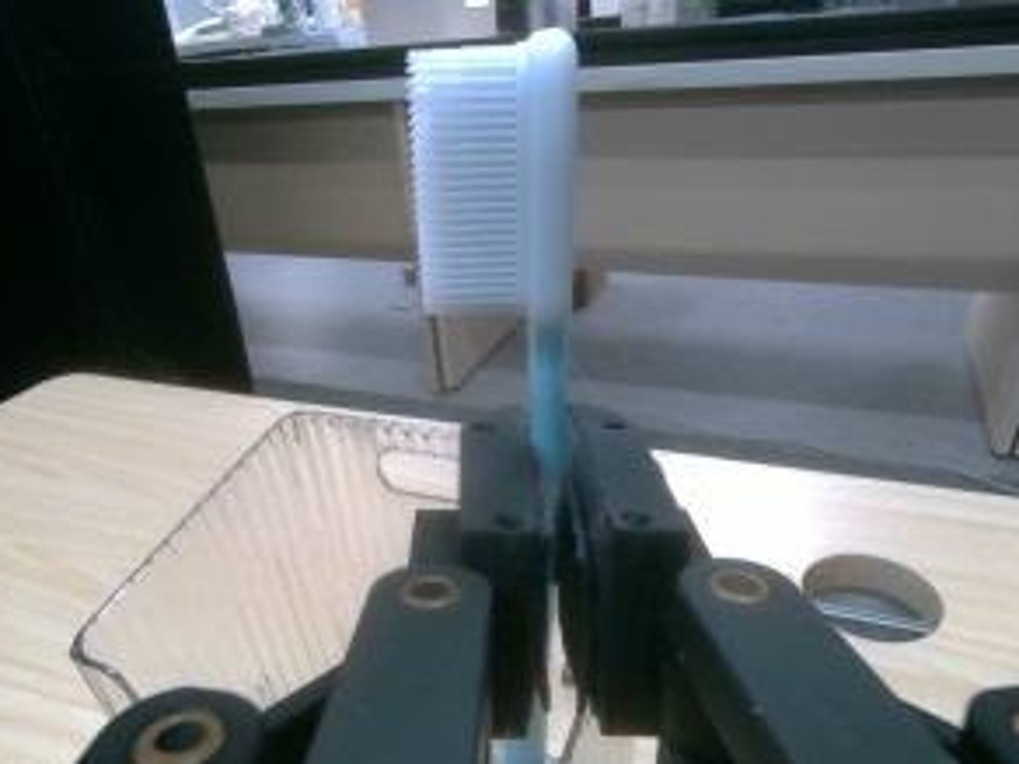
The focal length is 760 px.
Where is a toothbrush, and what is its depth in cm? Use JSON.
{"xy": [493, 95], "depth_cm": 8.3}
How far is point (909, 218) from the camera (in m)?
1.28
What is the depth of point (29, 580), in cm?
35.3
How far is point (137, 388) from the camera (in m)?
0.53
